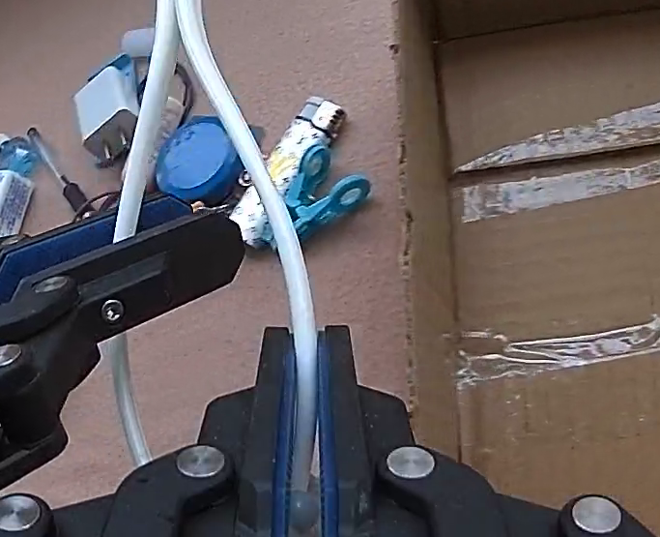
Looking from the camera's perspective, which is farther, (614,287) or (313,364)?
(614,287)

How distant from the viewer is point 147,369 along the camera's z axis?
0.274m

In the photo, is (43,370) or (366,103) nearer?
(43,370)

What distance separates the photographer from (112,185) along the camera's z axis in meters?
0.329

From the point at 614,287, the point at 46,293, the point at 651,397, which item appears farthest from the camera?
the point at 614,287

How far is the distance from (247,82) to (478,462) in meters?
0.233

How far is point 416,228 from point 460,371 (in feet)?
0.204

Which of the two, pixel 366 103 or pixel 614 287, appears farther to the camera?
pixel 366 103

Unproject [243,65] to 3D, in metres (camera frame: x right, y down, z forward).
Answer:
(-0.050, -0.117, 0.329)

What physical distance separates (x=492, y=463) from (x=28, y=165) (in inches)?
13.16

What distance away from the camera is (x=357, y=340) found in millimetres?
245

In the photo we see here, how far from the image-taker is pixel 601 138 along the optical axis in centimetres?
23.1

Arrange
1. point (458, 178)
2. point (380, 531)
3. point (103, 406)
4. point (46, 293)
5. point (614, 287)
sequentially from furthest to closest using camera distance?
1. point (103, 406)
2. point (458, 178)
3. point (614, 287)
4. point (46, 293)
5. point (380, 531)

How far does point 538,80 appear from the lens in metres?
0.251

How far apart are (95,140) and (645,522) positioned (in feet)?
1.065

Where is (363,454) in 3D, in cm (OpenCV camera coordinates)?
(0.5, 2.7, 8.5)

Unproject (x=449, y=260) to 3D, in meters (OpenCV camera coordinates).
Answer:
(0.047, -0.002, 0.230)

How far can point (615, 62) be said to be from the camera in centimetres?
24.0

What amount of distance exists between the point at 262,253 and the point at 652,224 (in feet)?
0.566

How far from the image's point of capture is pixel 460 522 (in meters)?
0.071

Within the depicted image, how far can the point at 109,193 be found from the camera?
0.319m

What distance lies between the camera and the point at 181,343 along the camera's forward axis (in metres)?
0.273

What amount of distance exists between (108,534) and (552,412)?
0.176 meters
